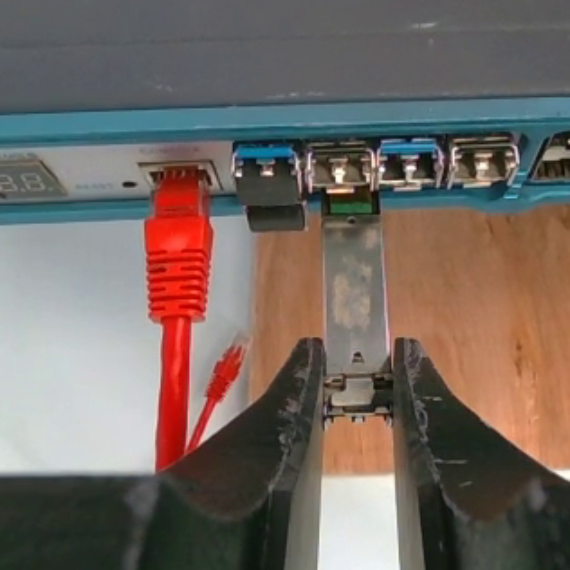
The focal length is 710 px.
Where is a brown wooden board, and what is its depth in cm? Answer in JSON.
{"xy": [500, 294], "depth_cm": 43.5}
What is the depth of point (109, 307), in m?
0.445
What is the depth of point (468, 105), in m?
0.137
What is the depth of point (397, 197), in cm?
16.9
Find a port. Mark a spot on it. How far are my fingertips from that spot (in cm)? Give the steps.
Where the fingertips would meet: at (359, 356), depth ≈ 14.9 cm
Port: at (484, 163), depth ≈ 14.4 cm
Ahead = object depth - fingertip depth = 14.4 - 14.9 = -0.5 cm
Right of the fingertips ≈ 2.5 cm
Down from the fingertips ≈ -4.0 cm
Total distance = sqrt(ahead^2 + right^2 + down^2) = sqrt((-0.5)^2 + 2.5^2 + (-4.0)^2) = 4.7 cm
